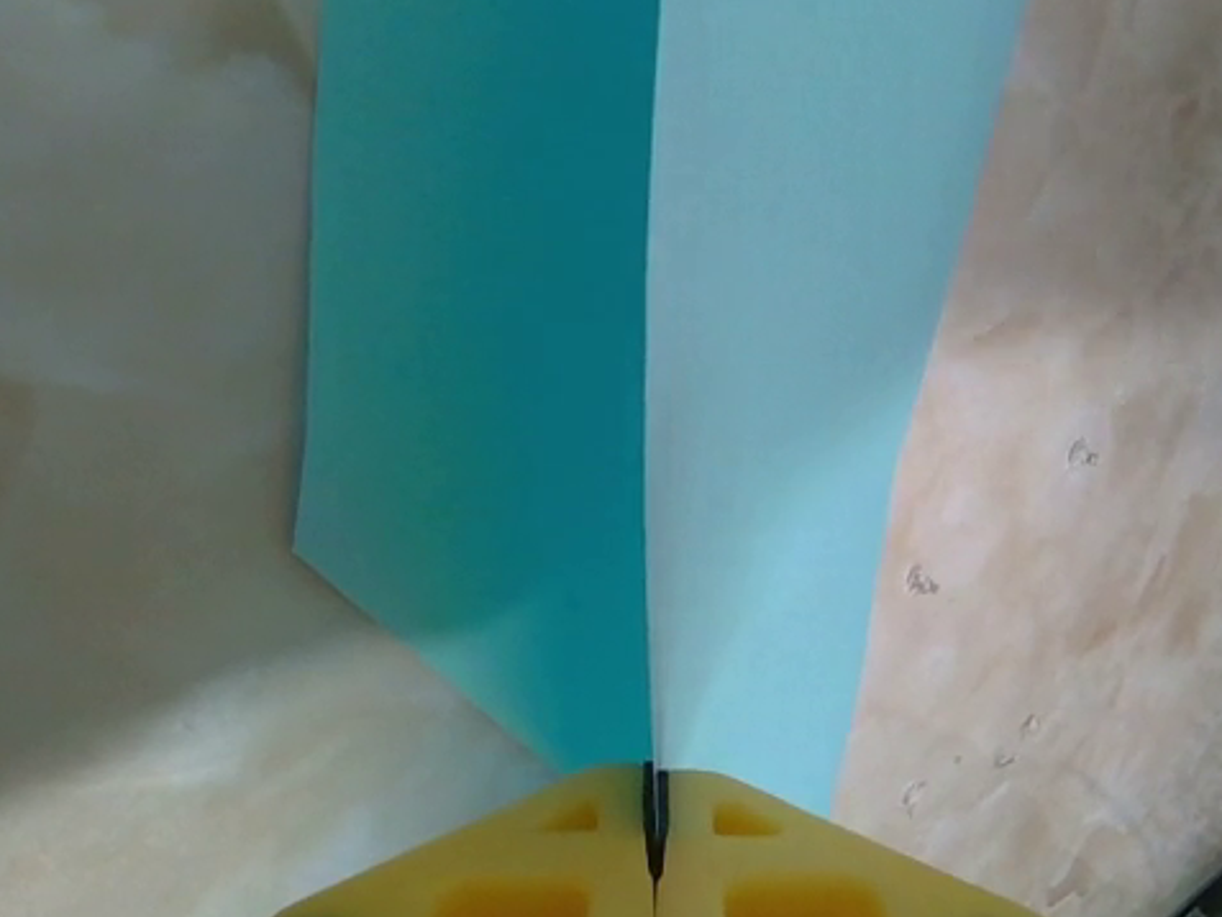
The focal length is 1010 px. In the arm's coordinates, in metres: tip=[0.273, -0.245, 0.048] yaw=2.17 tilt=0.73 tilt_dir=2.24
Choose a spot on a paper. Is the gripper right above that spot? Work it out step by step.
Paper: at (539, 388)
Where the gripper would land: (469, 668)
Error right in the picture ≈ 0.012 m
Error up in the picture ≈ 0.032 m
Picture right, in the arm's axes = (cos(yaw), sin(yaw)) = (cos(2.17), sin(2.17)) = (-0.564, 0.826)
Picture up, in the arm's axes = (-sin(yaw), cos(yaw)) = (-0.826, -0.564)
Move = error right * picture right + error up * picture up = 0.012 * (-0.564, 0.826) + 0.032 * (-0.826, -0.564) = (-0.033, -0.008) m
New position = tip + move = (0.273, -0.245) + (-0.033, -0.008) = (0.240, -0.253) m
Distance to move = sqrt((-0.033)^2 + (-0.008)^2) = 0.034 m
Lined up (within 0.02 m)? 0.034 >= 0.02, so no
